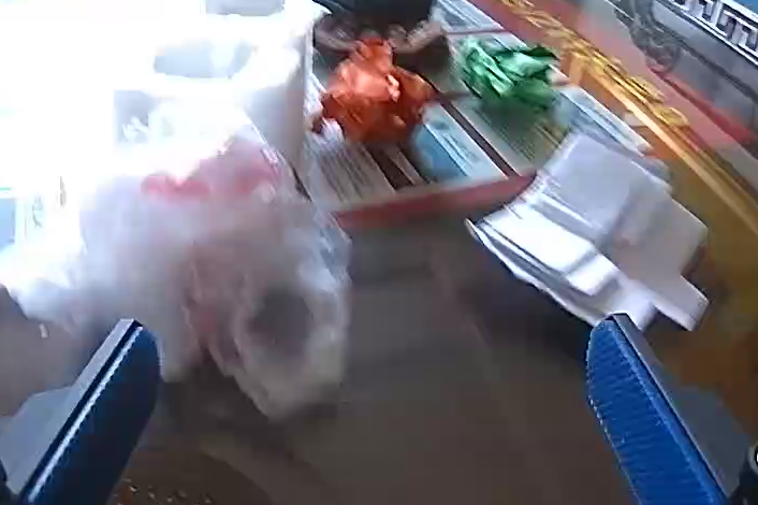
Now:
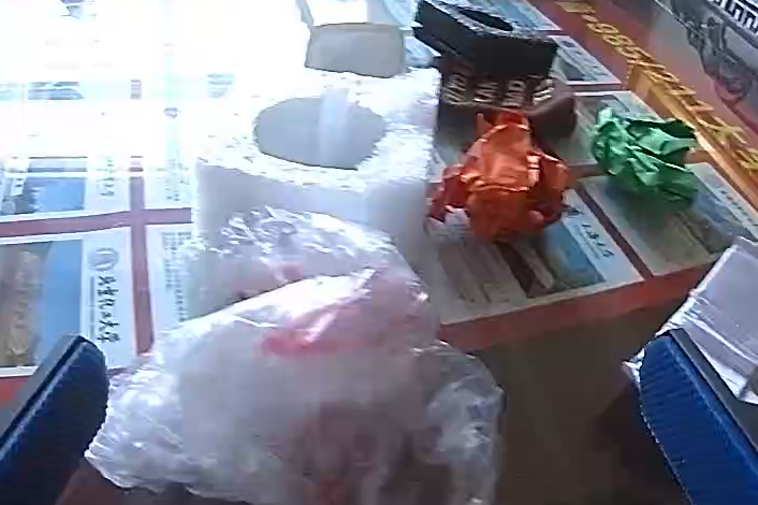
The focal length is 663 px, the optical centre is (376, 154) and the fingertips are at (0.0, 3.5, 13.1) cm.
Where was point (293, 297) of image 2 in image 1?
[170, 159]
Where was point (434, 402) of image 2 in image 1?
[288, 242]
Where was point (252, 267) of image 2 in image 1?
[144, 150]
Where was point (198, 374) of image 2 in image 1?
[90, 214]
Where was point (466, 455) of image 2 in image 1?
[320, 290]
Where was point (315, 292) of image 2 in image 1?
[184, 152]
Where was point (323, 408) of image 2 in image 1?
[196, 246]
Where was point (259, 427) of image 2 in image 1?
[142, 257]
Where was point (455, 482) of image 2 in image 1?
[313, 315]
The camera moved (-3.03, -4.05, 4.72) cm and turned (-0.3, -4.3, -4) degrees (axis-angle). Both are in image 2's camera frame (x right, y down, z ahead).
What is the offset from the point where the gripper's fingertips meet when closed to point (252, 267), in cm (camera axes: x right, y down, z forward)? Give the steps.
Match in image 1: (144, 150)
Lens distortion: small
Without the rotation = (144, 150) rotated by (0.3, 4.3, 4) degrees = (199, 133)
Shift in y = 133 - 267 = -134 px
Pixels from centre = 133 - 154 = -21 px
Depth = (focal length × move down - pixels from centre × move ahead) / shift = (663 × (-4.05) - (-21) × 4.72) / (-134) = (-2685.15 - (-99.12)) / (-134) = -2586.03 / (-134) = 19.3 cm
Right of the camera = (x - centre x) × depth / focal length = (252 - 376) × 19.3 / 663 = -3.6 cm
Down from the camera = (y - centre y) × depth / focal length = (267 - 154) × 19.3 / 663 = 3.3 cm
From the fingertips = (right, down, depth) - fingertips = (-3.6, 3.3, 19.3) - (0.0, 3.5, 13.1) = (-3.6, -0.2, 6.2) cm
Is that point where the fingertips would close? no
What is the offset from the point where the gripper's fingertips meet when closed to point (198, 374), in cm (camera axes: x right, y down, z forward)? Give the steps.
Match in image 1: (90, 214)
Lens distortion: large, but it has little effect on this depth
Without the rotation = (90, 214) rotated by (0.3, 4.3, 4) degrees = (144, 191)
Shift in y = 191 - 374 = -183 px
Pixels from centre = 191 - 154 = 37 px
Depth = (focal length × move down - pixels from centre × move ahead) / shift = (663 × (-4.05) - 37 × 4.72) / (-183) = (-2685.15 - 174.64) / (-183) = -2859.79 / (-183) = 15.6 cm
Right of the camera ≈ -4.5 cm
Down from the camera ≈ 5.5 cm
From the fingertips = (right, down, depth) - fingertips = (-4.5, 5.5, 15.6) - (0.0, 3.5, 13.1) = (-4.5, 2.0, 2.5) cm
Is that point where the fingertips would close? no
